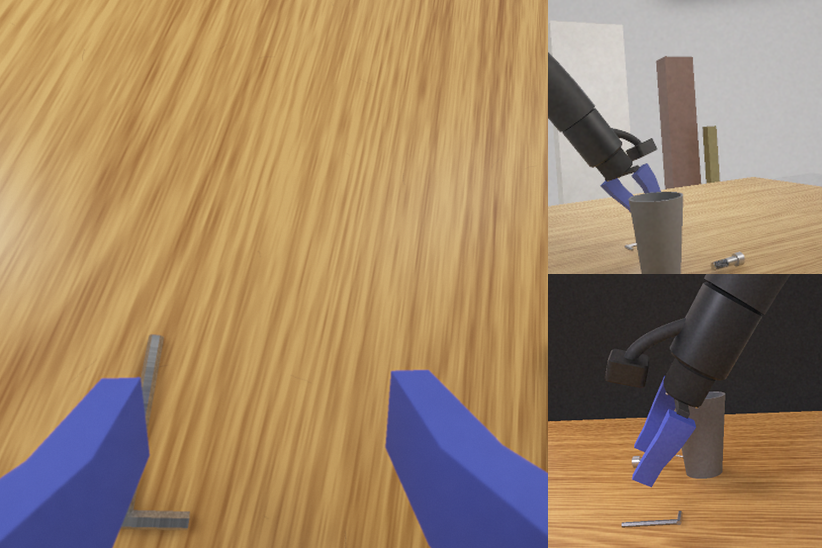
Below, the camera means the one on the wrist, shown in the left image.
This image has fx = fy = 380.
Prompt: depth from camera for the hex key at 149,387
Report lengths in cm. Reply in plain English.
Response: Depth: 14.0 cm.

Prompt: Estimate the camera's range to the spot at pixel 189,310. Report lengths in cm. Reply in plain English.
Response: It's 15.6 cm away.

Prompt: Now find how far the hex key at 149,387 is from the spot at pixel 248,519. Report lengths in cm. Reply in plain English.
Response: Roughly 6.1 cm in a straight line.

Prompt: camera to the spot at pixel 258,327 distance pls
Report lengths in cm. Reply in plain English.
Response: Maybe 16.1 cm.

Prompt: distance from camera to the spot at pixel 40,200? Report lengths in cm. Reply in plain English.
Response: 15.5 cm.

Prompt: From where this photo was taken, how far away is the spot at pixel 122,100? Report lengths in cm. Reply in plain English.
Response: It's 17.7 cm away.

